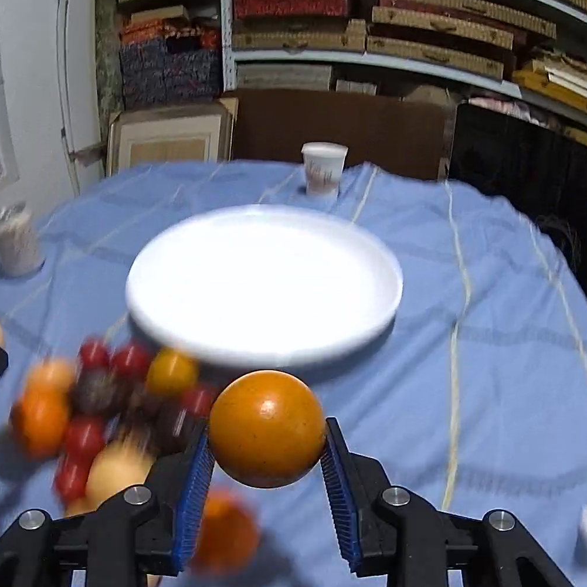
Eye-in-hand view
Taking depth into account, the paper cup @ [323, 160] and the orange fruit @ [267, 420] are 52.1 cm apart.
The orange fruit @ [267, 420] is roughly 3.5 cm across.
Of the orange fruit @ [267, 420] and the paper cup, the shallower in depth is the orange fruit.
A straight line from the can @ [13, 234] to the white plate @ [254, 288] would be 32.1 cm long.
